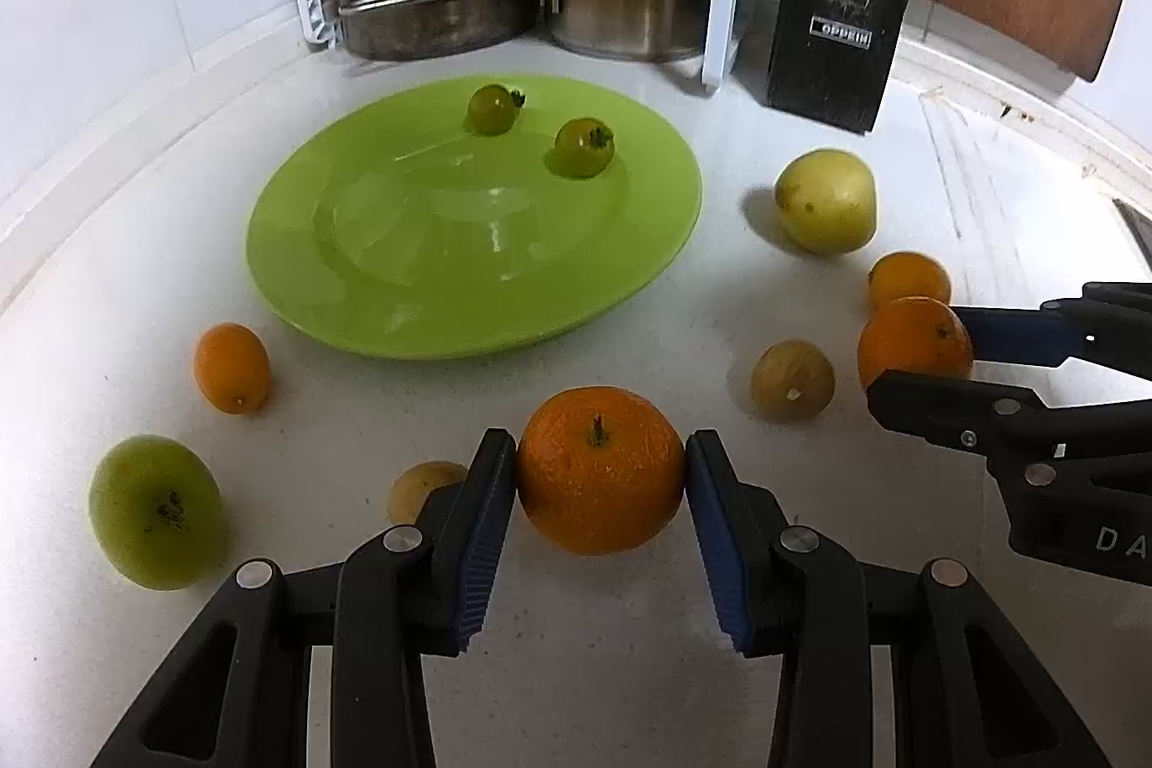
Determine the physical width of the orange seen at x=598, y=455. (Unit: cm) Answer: 3.6
